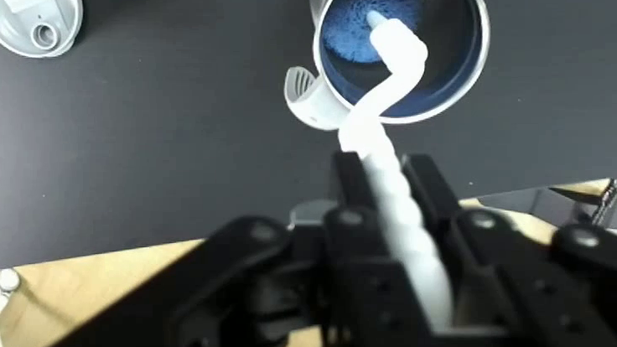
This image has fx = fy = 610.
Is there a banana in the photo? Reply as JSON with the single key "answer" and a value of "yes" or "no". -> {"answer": "no"}
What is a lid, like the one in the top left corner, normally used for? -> Covering a container
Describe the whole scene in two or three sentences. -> A black gripper holds a twisted white stick whose tip reaches into an open container with a handle and a dark interior, where something blue and sponge-like can be seen. The container stands on a dark surface, with a pale lid lying in the top left corner. Light wood-coloured flooring shows beyond the edge of the surface.
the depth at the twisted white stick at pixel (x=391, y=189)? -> about 15.2 cm
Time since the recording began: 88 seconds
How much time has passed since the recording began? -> 88 seconds have passed since the recording began.
